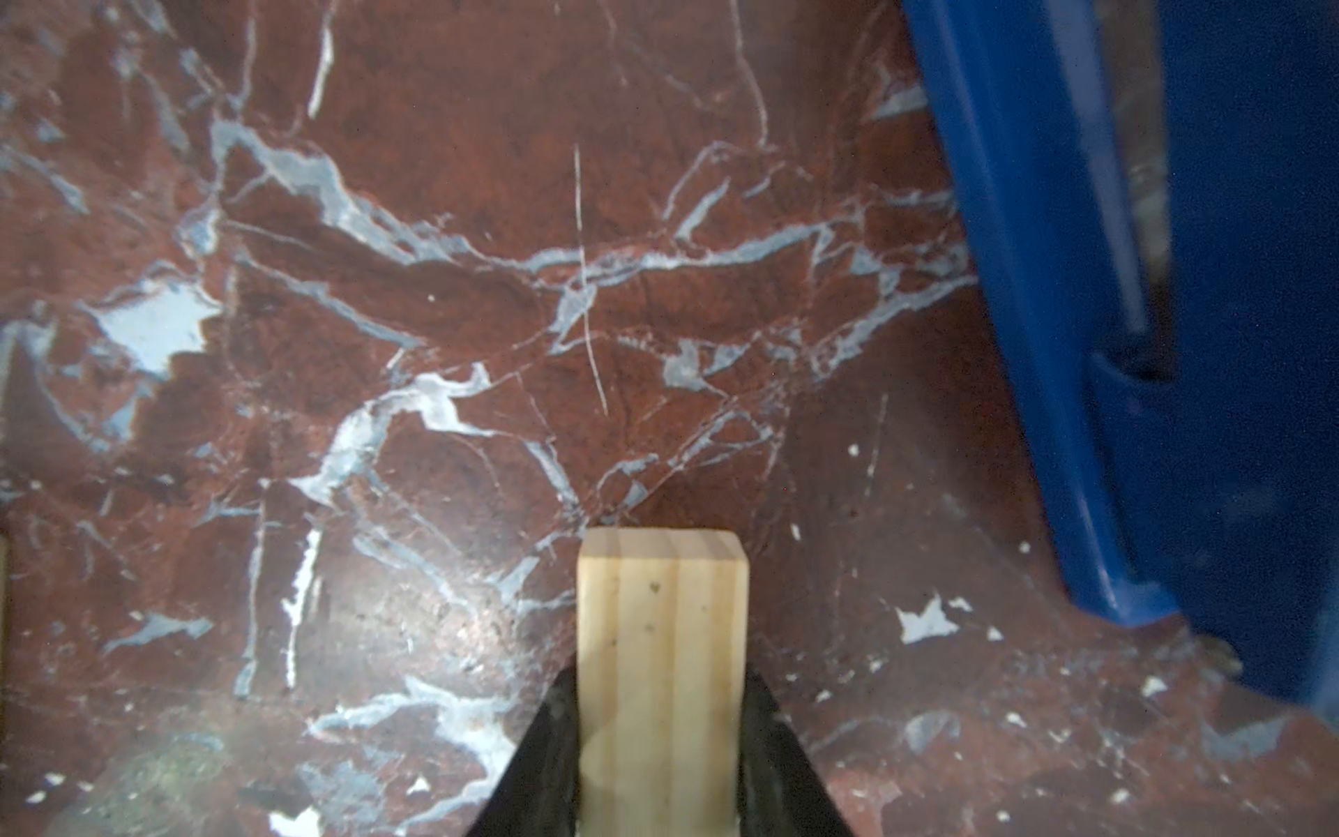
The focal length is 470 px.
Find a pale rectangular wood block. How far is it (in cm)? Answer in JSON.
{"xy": [662, 582], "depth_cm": 8.0}
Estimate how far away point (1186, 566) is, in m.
0.07
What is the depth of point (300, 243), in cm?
8.5
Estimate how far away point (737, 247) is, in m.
0.09
